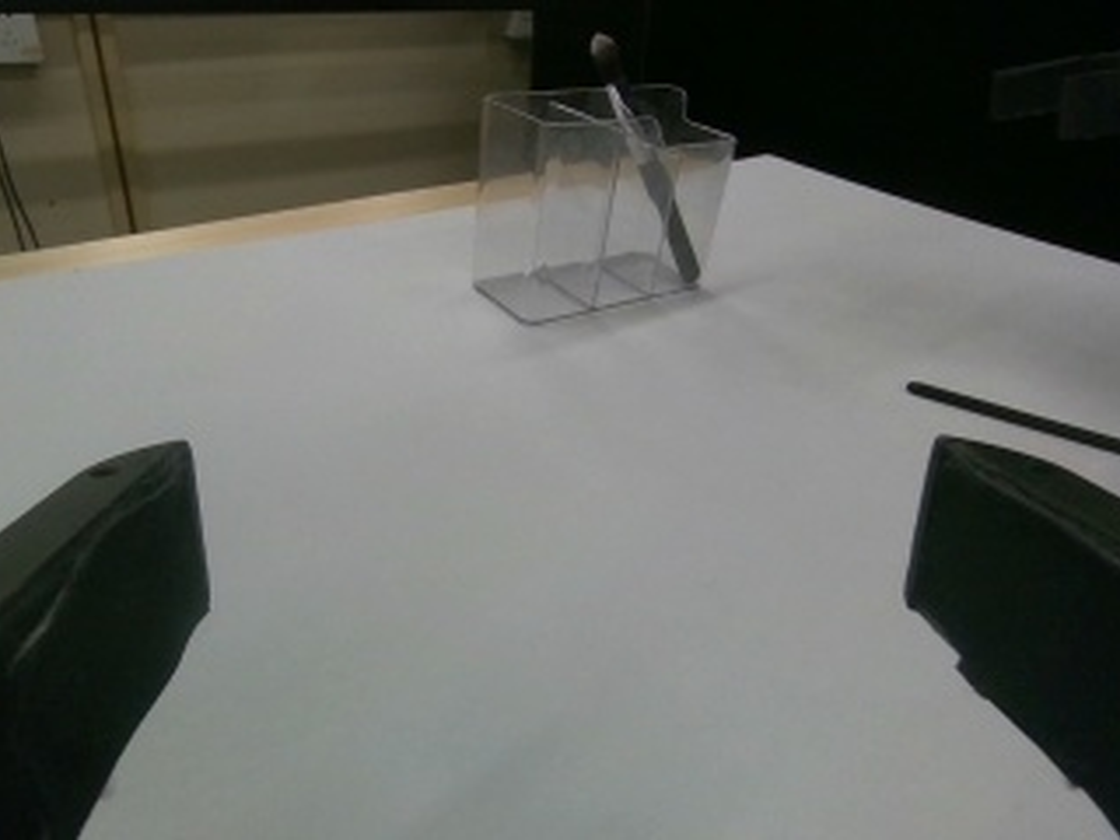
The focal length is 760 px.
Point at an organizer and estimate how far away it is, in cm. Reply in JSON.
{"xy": [600, 183], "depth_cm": 36.2}
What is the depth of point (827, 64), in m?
1.105
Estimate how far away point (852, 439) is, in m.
0.324
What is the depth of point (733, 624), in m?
0.234
